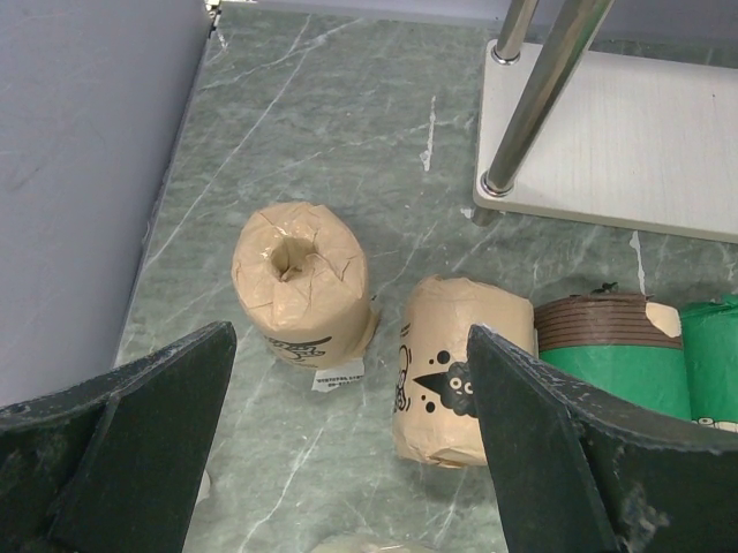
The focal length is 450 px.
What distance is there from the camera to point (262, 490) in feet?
1.258

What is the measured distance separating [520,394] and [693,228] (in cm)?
40.2

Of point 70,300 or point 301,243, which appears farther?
point 70,300

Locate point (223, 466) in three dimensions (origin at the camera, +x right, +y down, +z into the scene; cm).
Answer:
(-12.5, 16.2, 38.9)

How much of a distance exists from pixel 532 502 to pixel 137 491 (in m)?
0.084

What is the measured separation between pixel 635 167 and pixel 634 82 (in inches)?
4.12

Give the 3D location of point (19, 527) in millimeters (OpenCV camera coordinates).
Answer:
(-50, 35, 64)

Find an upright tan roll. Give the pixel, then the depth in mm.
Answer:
(301, 282), 325 mm

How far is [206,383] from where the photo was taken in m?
0.131

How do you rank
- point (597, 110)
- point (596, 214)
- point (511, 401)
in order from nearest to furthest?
point (511, 401) < point (596, 214) < point (597, 110)

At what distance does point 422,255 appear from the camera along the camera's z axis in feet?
1.509

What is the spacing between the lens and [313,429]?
40.1cm

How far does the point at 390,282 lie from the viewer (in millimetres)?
450

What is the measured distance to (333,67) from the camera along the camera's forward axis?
1.787ft

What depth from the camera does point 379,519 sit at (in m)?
0.377

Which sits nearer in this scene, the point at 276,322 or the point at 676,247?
the point at 276,322

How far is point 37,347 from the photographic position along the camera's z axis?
352 millimetres

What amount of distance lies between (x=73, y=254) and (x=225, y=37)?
0.341 m

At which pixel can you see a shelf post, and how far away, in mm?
(543, 93), 299 mm
